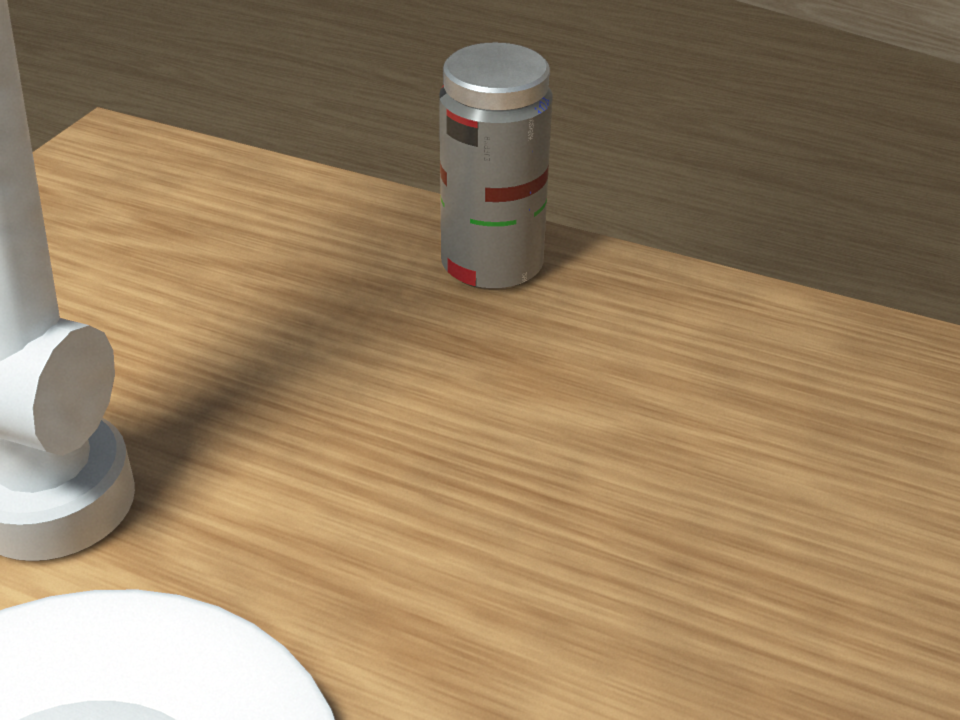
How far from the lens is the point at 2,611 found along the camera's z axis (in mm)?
569

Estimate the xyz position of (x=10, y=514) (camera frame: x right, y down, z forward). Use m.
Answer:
(-0.231, 0.076, 0.598)

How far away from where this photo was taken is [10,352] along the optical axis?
556 mm

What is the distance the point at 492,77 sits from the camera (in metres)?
0.715

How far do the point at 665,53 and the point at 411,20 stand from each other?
0.564 meters

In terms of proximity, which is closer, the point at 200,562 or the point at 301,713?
the point at 301,713

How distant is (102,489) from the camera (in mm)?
614

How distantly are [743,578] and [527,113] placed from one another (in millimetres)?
296

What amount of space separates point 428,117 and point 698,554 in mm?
1829

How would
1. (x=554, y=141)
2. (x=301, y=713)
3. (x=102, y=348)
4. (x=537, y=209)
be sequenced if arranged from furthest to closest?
(x=554, y=141) > (x=537, y=209) > (x=102, y=348) > (x=301, y=713)

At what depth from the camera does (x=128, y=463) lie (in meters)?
0.641

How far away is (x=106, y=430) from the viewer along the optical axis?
643 millimetres

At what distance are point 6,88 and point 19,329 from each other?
0.111 metres

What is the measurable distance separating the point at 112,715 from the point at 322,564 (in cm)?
12.5

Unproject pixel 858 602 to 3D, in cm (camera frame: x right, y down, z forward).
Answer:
(18.8, 12.1, 60.5)

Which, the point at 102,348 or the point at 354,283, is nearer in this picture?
the point at 102,348

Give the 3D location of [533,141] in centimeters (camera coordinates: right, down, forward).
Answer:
(3.2, -13.1, 73.2)

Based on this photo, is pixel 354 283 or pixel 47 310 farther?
pixel 354 283

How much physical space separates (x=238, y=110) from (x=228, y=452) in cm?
179.8

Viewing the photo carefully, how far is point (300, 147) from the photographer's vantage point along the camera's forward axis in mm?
2260

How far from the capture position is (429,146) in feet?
7.442

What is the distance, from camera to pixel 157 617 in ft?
1.875

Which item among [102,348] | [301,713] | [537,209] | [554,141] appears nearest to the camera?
[301,713]
